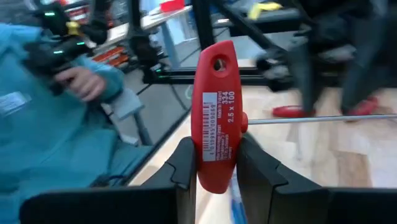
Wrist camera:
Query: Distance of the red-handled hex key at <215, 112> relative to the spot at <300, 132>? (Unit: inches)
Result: 11.3
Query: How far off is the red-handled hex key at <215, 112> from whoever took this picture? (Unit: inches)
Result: 3.5
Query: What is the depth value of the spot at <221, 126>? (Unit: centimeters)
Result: 9.1
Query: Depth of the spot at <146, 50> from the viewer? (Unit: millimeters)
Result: 574
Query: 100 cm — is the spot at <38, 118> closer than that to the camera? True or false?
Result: True.
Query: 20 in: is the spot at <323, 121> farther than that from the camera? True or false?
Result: False.
